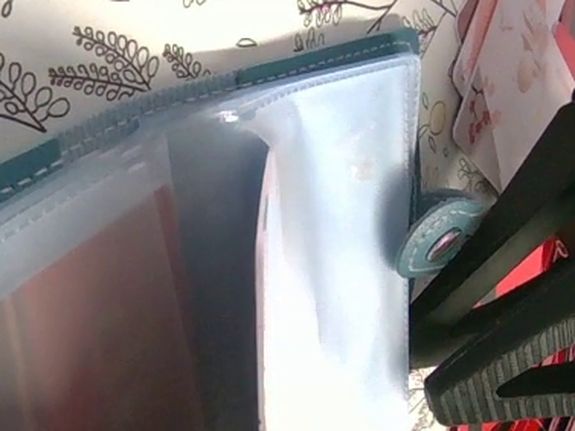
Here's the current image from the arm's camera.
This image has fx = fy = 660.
the spot at pixel (546, 87) distance to camera: 8.8 inches
the spot at pixel (342, 58) depth estimate: 5.3 inches
the spot at pixel (66, 43) range from camera: 3.4 inches
the spot at pixel (84, 40) camera range: 3.5 inches
the spot at pixel (542, 183) camera distance: 6.5 inches
